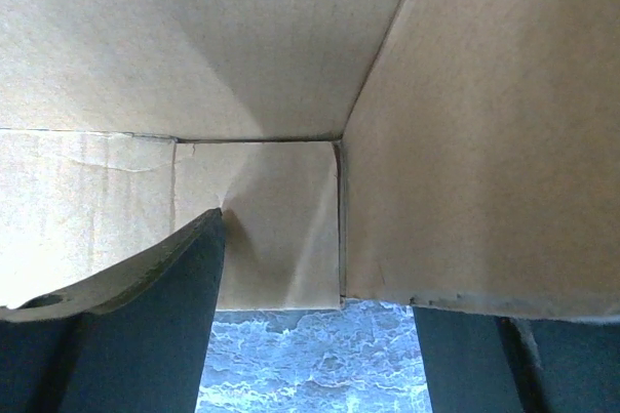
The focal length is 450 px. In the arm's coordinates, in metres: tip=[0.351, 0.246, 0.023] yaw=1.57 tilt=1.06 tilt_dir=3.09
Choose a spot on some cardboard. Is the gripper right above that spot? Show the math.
Cardboard: at (23, 208)
Spot straight below the gripper: (310, 219)
Offset right in the picture ≈ -0.098 m
Offset up in the picture ≈ 0.003 m
Picture right, in the arm's axes = (cos(yaw), sin(yaw)) = (cos(1.57), sin(1.57)) = (0.001, 1.000)
Picture up, in the arm's axes = (-sin(yaw), cos(yaw)) = (-1.000, 0.001)
Move = offset right × picture right + offset up × picture up = -0.098 × (0.001, 1.000) + 0.003 × (-1.000, 0.001) = (-0.003, -0.098) m
New position = tip + move = (0.351, 0.246) + (-0.003, -0.098) = (0.348, 0.148) m
Length of the move = √((-0.003)² + (-0.098)²) = 0.098 m
Lined up (within 0.02 m)? 0.098 ≥ 0.02, so no
